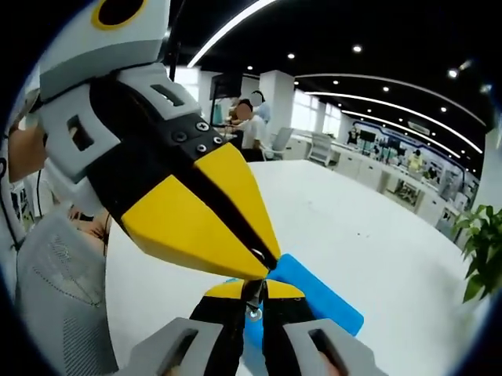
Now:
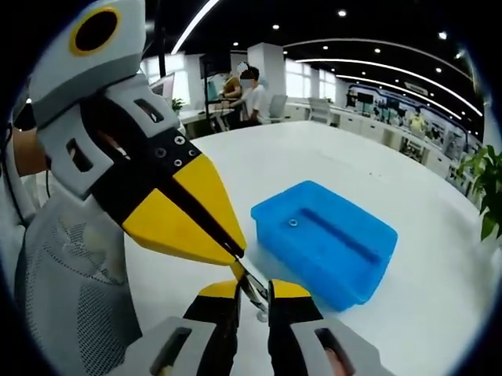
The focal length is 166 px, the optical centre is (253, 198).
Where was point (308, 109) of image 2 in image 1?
[310, 143]
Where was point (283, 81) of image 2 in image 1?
[290, 112]
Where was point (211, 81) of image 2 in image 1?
[219, 104]
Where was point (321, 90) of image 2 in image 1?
[325, 124]
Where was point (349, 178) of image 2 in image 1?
[334, 238]
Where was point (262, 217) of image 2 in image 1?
hidden
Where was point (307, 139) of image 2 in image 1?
[301, 185]
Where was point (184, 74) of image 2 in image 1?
[196, 90]
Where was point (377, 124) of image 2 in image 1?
[376, 164]
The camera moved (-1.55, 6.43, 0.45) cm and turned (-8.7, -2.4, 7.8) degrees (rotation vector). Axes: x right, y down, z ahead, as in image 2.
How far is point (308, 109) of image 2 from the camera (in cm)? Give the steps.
Match in image 1: (310, 143)
Lens distortion: too large to triangulate
Depth by eye ≈ 248.1 cm
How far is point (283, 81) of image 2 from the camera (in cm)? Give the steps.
Match in image 1: (290, 112)
Lens distortion: too large to triangulate
Depth by eye ≈ 326.2 cm
